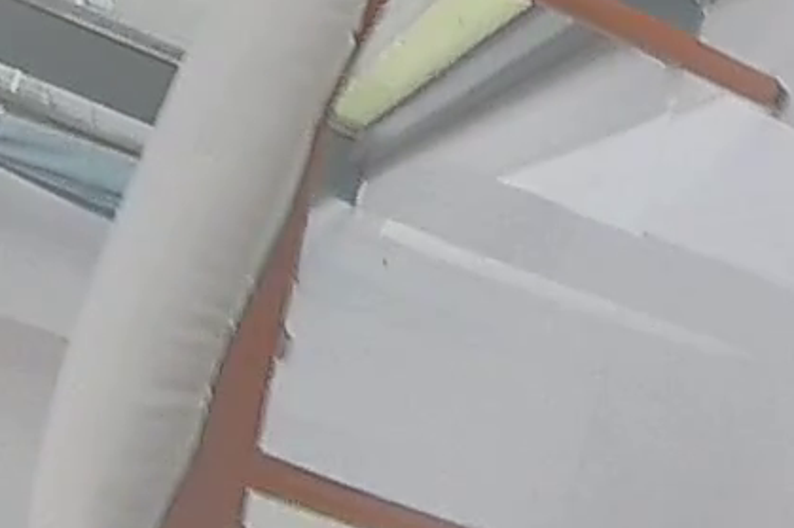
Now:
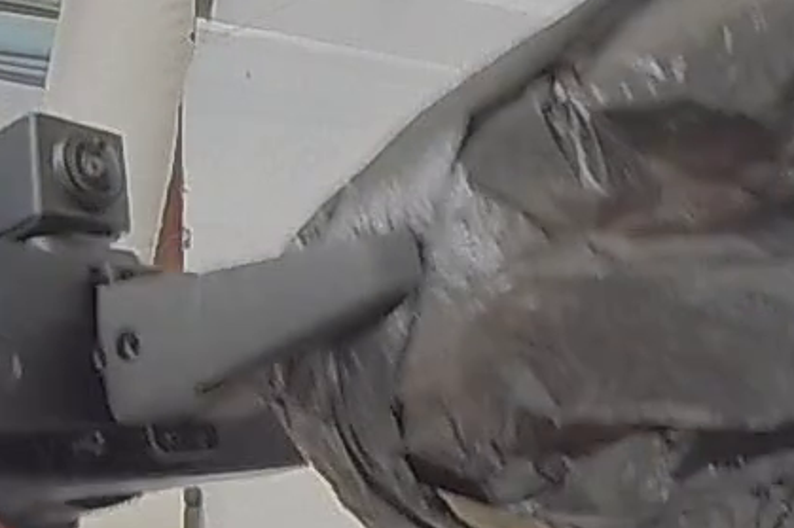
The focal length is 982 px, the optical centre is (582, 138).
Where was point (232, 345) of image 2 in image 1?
moved
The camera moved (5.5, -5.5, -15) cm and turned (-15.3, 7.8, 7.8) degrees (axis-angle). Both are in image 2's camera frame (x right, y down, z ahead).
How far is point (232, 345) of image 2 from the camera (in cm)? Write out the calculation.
In image 1: it moved, so can't triangulate
Depth ~ 17.6 cm
